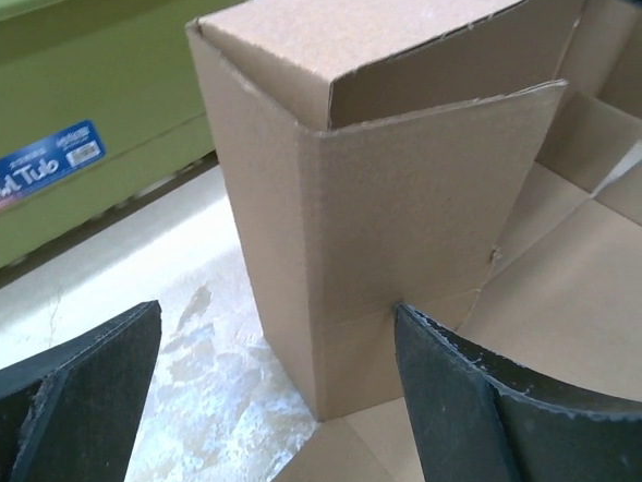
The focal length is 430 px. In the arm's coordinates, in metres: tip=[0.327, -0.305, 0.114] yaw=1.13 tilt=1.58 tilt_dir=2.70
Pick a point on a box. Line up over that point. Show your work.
Box: pixel (47, 55)
Where the gripper would land: (298, 419)
Error right in the image ~ -0.114 m
Error up in the image ~ 0.132 m
Image right, in the arm's axes = (cos(yaw), sin(yaw)) = (cos(1.13), sin(1.13)) = (0.427, 0.904)
Image up, in the arm's axes = (-sin(yaw), cos(yaw)) = (-0.904, 0.427)
Move = error right * image right + error up * image up = -0.114 * (0.427, 0.904) + 0.132 * (-0.904, 0.427) = (-0.168, -0.047) m
Goal = tip + move = (0.327, -0.305) + (-0.168, -0.047) = (0.159, -0.352) m
Length of the move = sqrt((-0.168)**2 + (-0.047)**2) = 0.174 m
Lined up already (within 0.02 m)? 0.174 >= 0.02, so no
